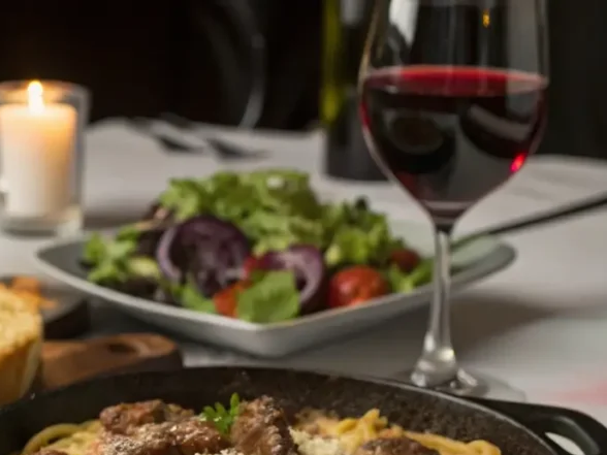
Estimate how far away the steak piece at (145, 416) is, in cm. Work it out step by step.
Edges: (105, 429), (190, 410)
Real span across the view: about 4.0 cm
Span in pixels = sqrt((190 - 105)^2 + (429 - 410)^2) = 87 px
Focal length: about 2530 px
Distance from the camera = focal length * real span / span in pixels = 2530 * 4.0 / 87 = 116.3 cm
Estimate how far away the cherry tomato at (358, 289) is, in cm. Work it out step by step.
Edges: (327, 297), (387, 282)
Real span across the view: about 3.3 cm
Span in pixels = sqrt((387 - 327)^2 + (297 - 282)^2) = 62 px
Distance from the camera = focal length * real span / span in pixels = 2530 * 3.3 / 62 = 134.7 cm
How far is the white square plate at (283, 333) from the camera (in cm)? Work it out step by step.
Edges: (50, 276), (515, 249)
Real span across the view: about 24.6 cm
Span in pixels = sqrt((515 - 50)^2 + (276 - 249)^2) = 466 px
Distance from the camera = focal length * real span / span in pixels = 2530 * 24.6 / 466 = 133.6 cm
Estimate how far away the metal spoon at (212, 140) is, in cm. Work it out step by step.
Edges: (160, 116), (261, 158)
Real span across the view: about 7.9 cm
Span in pixels = sqrt((261 - 160)^2 + (158 - 116)^2) = 109 px
Distance from the camera = focal length * real span / span in pixels = 2530 * 7.9 / 109 = 183.4 cm
